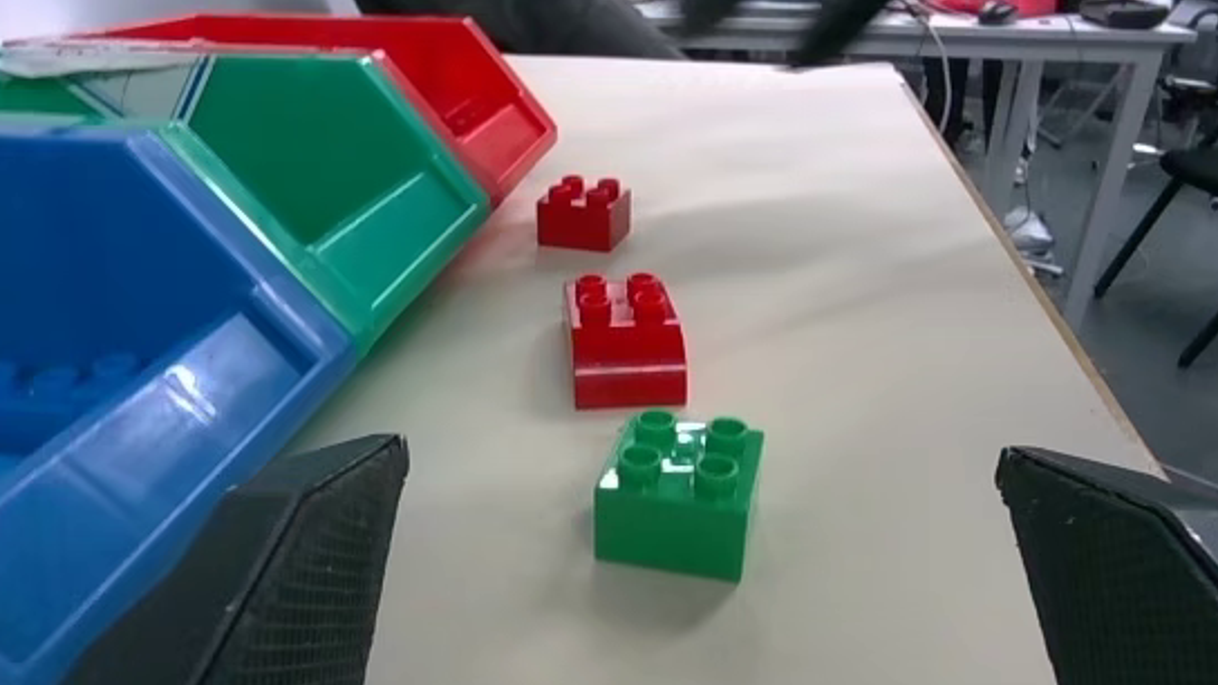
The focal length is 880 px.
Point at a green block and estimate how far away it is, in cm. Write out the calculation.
Pixel: (677, 493)
Endpoints: (601, 478), (751, 504)
Span in pixels = sqrt((751 - 601)^2 + (504 - 478)^2) = 152 px
Actual span ≈ 3.2 cm
Depth = focal length * actual span / span in pixels = 880 * 3.2 / 152 = 18.5 cm
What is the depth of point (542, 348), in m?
0.29
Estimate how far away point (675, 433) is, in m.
0.20
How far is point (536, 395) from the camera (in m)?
0.26
